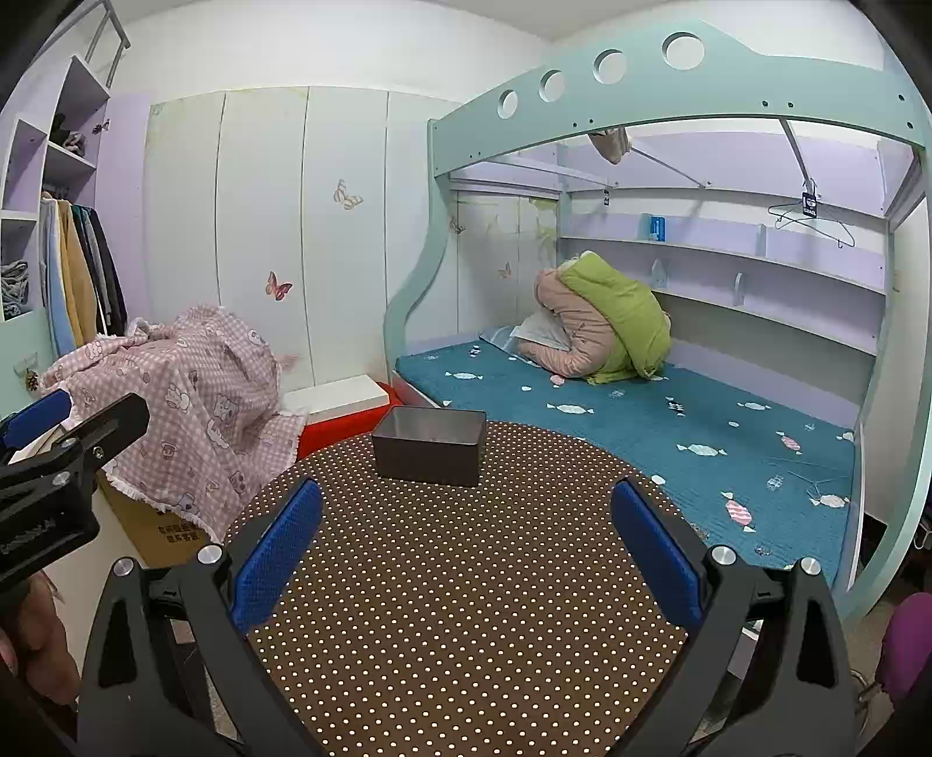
> Which of the two, the pink checked cloth or the box near [429, 445], is further from the camera?
(A) the pink checked cloth (B) the box
A
> Teleop here, how wide is the box near [429, 445] so I can set the jaws?
(A) 146 mm (B) 84 mm
A
